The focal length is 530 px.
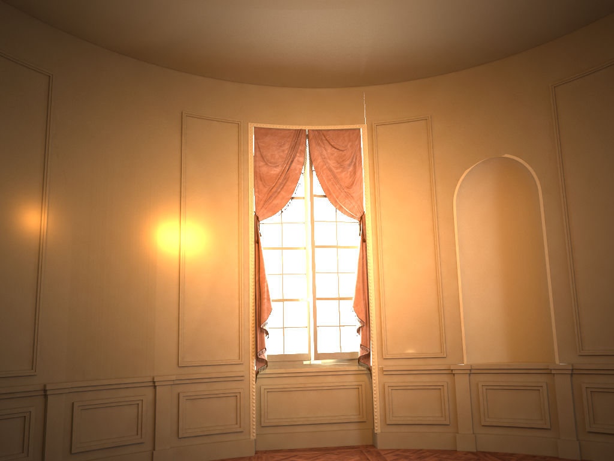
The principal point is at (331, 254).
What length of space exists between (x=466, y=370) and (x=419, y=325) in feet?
2.29

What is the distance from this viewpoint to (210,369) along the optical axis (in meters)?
5.69

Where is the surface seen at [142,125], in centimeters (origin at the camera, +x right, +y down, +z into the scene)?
(-203, -139, 570)

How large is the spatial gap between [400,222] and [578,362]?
237 centimetres

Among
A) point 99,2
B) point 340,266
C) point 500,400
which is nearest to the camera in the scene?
point 99,2

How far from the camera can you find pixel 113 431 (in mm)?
5066

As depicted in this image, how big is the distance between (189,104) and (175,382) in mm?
3082

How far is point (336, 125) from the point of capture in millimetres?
6481

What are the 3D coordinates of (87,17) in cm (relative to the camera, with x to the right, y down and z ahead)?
(-230, -224, 502)

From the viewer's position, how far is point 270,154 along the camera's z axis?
6.31 m

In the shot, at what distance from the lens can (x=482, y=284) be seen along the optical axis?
6.13 meters

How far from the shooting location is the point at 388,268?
6.15 meters

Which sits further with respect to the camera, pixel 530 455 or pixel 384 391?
pixel 384 391

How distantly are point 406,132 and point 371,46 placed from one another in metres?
1.13

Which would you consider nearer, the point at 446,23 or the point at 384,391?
the point at 446,23

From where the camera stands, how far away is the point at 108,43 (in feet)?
17.9

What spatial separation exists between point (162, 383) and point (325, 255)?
2.30m

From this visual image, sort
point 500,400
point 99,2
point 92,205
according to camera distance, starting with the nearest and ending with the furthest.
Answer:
1. point 99,2
2. point 92,205
3. point 500,400

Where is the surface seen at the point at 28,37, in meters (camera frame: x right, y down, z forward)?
(-2.81, -2.01, 4.92)

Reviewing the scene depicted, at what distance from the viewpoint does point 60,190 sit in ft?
16.4

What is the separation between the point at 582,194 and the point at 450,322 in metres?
1.88

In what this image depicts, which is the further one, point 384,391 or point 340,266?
point 340,266

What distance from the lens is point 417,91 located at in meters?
6.40
